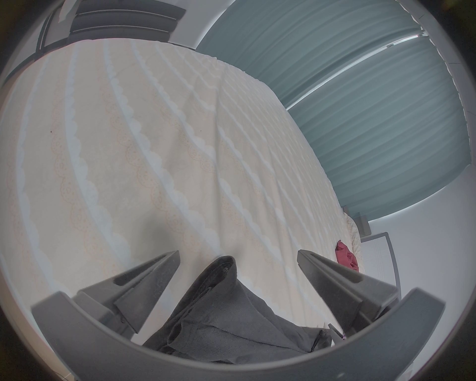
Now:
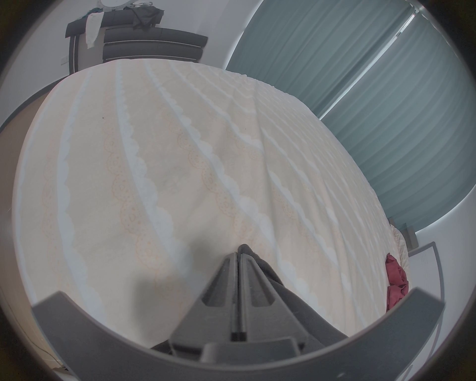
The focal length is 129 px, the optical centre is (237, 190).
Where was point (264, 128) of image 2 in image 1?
[222, 127]
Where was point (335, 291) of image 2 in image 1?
[279, 282]
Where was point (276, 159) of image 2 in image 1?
[229, 164]
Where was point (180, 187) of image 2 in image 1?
[131, 210]
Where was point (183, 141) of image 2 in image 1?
[132, 155]
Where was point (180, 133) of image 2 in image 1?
[128, 144]
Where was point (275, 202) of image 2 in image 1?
[223, 212]
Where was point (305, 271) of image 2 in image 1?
[250, 270]
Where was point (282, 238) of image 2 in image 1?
[227, 245]
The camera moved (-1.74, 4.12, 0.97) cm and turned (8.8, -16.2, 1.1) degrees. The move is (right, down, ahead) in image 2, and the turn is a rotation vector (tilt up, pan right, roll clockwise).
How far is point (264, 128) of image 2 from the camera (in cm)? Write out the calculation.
Match in image 1: (222, 127)
Lens distortion: small
Corrected for the turn = (222, 127) rotated by (-8.8, 16.2, -1.1) degrees = (258, 150)
Disparity in y = 150 - 128 = 22 px
Pixels from centre = 150 - 190 = -40 px
Depth = (focal length × move down - pixels from centre × move ahead) / disparity = (129 × 4.12 - (-40) × 0.97) / 22 = (531.48 - (-38.8)) / 22 = 570.28 / 22 = 25.9 cm
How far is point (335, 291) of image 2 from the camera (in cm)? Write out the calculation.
Match in image 1: (279, 282)
Lens distortion: too large to triangulate
Depth by eye ≈ 12.8 cm
